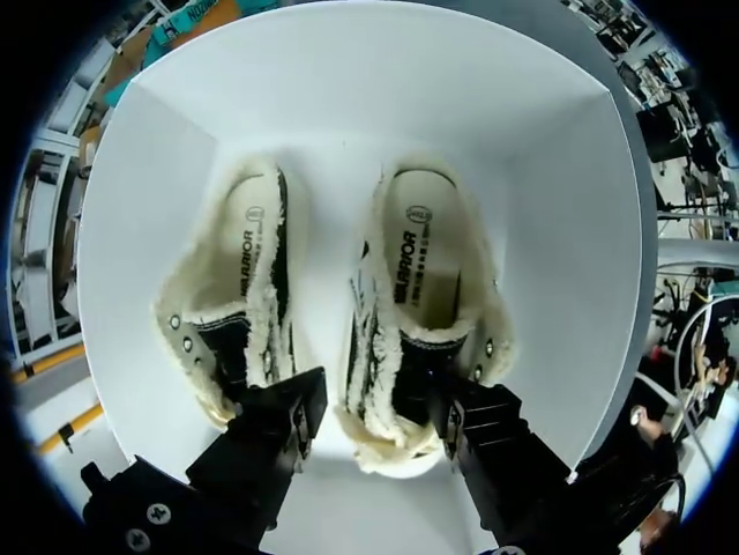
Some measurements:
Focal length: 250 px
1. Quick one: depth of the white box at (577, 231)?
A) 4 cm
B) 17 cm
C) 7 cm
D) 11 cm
D
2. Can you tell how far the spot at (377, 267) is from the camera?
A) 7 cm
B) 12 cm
B
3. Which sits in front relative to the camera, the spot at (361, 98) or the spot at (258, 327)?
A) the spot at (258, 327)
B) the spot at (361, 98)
A
